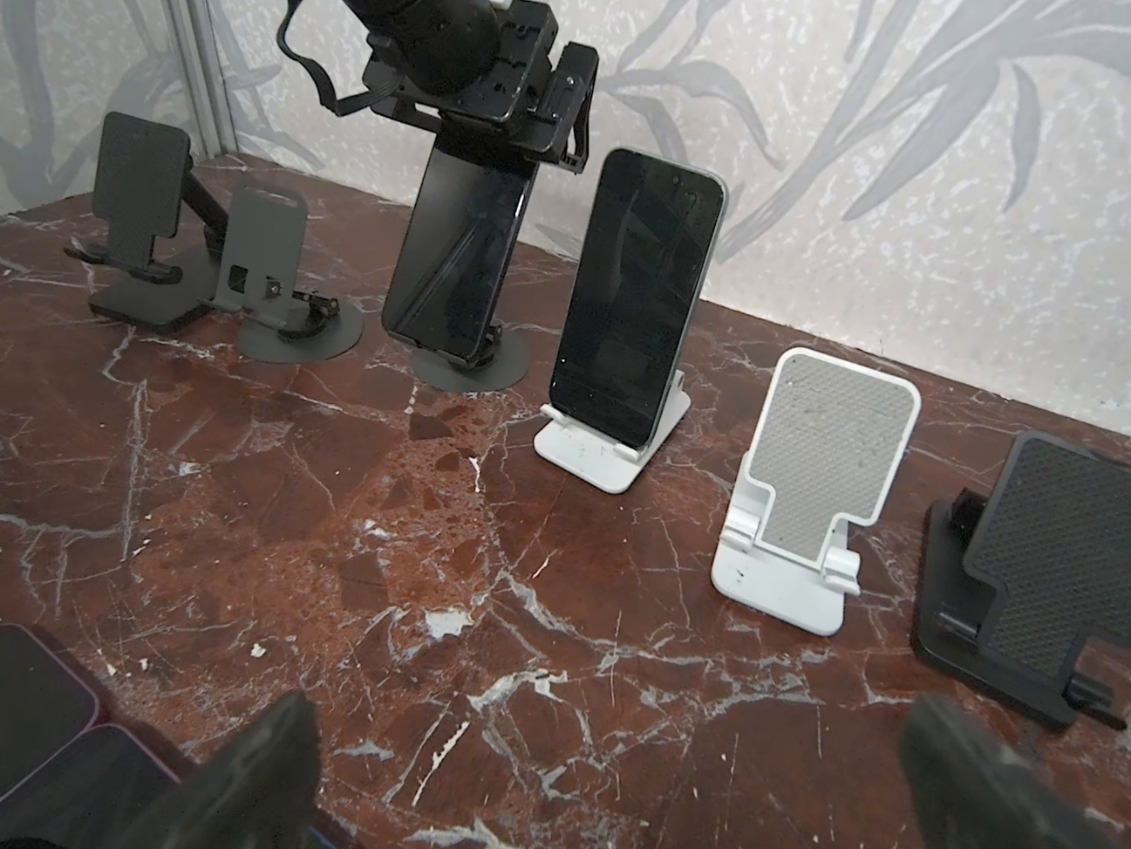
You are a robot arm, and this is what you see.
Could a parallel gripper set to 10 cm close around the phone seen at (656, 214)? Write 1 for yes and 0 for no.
1

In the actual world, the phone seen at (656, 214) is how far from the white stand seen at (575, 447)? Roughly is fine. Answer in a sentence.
They're about 14 cm apart.

